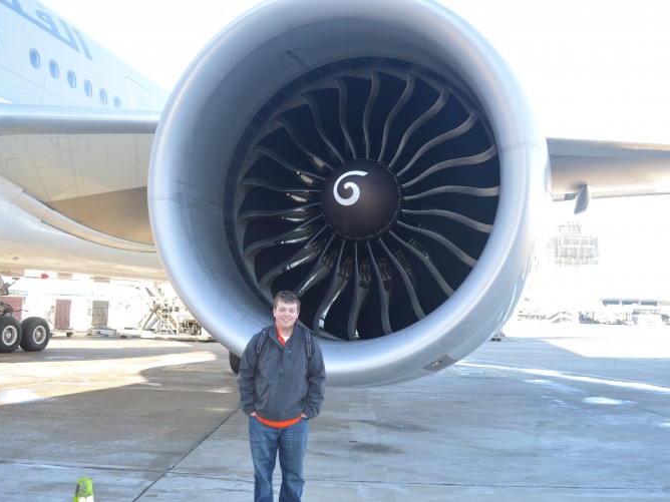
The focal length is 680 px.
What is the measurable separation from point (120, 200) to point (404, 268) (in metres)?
2.67

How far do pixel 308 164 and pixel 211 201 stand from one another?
804 mm

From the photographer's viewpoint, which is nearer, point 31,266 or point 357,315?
point 357,315

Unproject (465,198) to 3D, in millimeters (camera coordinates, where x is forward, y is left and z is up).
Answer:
(4069, -784, 313)

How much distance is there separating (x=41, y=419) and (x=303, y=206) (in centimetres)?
240

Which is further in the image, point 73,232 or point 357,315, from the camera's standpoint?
point 73,232

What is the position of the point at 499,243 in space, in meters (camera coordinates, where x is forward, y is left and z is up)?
(2.92, -0.71, 0.03)

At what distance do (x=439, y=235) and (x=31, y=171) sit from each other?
3.38 m

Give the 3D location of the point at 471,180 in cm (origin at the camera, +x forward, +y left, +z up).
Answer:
(403, -81, 42)

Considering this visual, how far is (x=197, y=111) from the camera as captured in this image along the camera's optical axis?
11.8 ft

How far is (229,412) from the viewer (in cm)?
543

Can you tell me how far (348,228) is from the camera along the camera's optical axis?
3.84 m

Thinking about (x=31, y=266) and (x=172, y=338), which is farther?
(x=172, y=338)

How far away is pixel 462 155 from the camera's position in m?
4.06

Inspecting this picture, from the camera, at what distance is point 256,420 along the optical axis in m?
2.56

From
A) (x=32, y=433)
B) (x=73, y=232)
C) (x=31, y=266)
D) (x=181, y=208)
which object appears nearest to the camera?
(x=181, y=208)

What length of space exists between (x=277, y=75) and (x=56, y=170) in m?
2.26

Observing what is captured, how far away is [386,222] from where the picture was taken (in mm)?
3940

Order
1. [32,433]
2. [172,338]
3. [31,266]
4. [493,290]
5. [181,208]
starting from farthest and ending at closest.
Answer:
[172,338] → [31,266] → [32,433] → [181,208] → [493,290]

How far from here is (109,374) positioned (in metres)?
8.21

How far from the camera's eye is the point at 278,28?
3.52 m

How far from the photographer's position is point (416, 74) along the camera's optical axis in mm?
3934

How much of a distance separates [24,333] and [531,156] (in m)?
10.8
